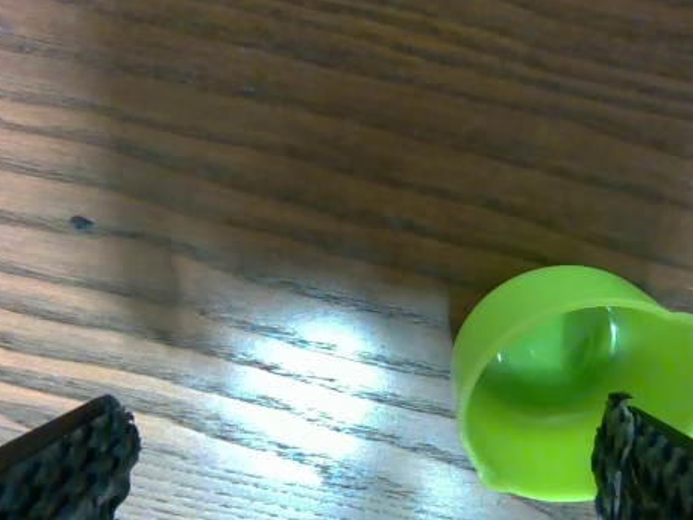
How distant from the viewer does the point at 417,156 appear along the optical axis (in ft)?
0.336

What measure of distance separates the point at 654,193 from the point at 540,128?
0.028 metres

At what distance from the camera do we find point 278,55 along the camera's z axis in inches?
3.91

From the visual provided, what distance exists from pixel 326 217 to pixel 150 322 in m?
0.049

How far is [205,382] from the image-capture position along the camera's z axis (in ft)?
0.397

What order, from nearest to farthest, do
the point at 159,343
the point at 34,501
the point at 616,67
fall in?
the point at 34,501 < the point at 616,67 < the point at 159,343

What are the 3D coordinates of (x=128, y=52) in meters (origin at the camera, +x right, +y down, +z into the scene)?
(-0.044, -0.042, 0.102)

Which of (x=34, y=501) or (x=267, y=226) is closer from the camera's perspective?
(x=34, y=501)

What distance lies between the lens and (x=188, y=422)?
12.4 cm

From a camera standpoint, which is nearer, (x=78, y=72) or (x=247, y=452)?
(x=78, y=72)

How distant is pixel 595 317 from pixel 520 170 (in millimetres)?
36

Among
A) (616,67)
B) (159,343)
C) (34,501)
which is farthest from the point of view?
(159,343)

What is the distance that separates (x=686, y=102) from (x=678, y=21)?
1.5 cm

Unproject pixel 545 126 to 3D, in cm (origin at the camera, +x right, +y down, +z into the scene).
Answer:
(4.1, -2.7, 9.9)

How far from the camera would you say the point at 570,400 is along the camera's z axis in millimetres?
110

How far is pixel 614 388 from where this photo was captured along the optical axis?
0.105m

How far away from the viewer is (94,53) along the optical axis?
0.102 m

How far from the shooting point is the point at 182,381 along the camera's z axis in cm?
12.1

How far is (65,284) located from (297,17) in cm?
8.0

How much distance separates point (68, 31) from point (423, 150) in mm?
76

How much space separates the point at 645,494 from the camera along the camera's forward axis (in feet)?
0.256

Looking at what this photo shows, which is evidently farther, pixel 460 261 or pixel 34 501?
pixel 460 261

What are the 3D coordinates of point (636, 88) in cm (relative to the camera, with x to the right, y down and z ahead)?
(5.8, -3.4, 9.5)
